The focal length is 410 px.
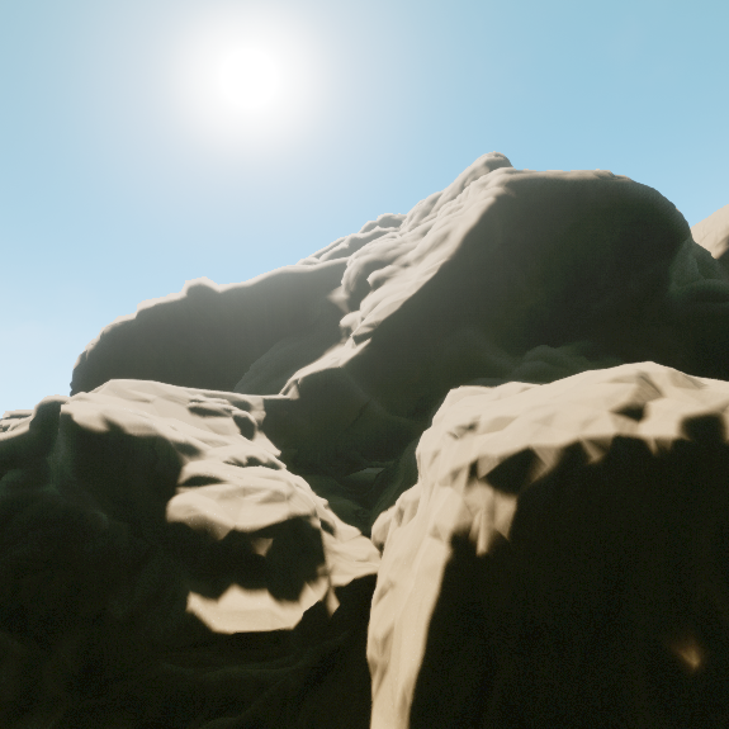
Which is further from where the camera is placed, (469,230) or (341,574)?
(469,230)

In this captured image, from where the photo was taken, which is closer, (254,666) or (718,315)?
(254,666)

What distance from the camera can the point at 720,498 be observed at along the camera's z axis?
6852 millimetres

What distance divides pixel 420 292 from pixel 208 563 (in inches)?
580

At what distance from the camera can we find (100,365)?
109 ft

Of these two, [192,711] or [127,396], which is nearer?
[192,711]

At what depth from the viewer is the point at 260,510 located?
29.6 feet

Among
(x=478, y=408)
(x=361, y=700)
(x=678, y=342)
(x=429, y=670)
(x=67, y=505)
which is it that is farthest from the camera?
(x=678, y=342)

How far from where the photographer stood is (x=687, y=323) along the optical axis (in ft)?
65.0

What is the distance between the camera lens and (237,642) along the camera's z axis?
6.70 metres

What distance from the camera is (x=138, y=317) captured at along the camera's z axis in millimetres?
34543

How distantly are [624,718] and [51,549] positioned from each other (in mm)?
10180

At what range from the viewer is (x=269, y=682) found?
9.87 metres

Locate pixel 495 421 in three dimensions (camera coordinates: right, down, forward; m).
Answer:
(3.26, 1.41, 10.12)

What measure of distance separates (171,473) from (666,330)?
21.8 meters

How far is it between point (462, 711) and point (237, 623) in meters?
3.89

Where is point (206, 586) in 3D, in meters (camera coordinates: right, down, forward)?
(-2.76, 3.86, 7.15)

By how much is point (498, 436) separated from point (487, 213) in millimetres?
16854

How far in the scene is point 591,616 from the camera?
21.8ft

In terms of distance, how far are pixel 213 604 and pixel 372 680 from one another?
362 centimetres

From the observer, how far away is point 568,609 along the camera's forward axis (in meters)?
6.75

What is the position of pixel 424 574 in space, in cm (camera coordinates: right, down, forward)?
(117, 411, 800)

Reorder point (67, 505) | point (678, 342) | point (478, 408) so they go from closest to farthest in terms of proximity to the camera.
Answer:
point (67, 505)
point (478, 408)
point (678, 342)
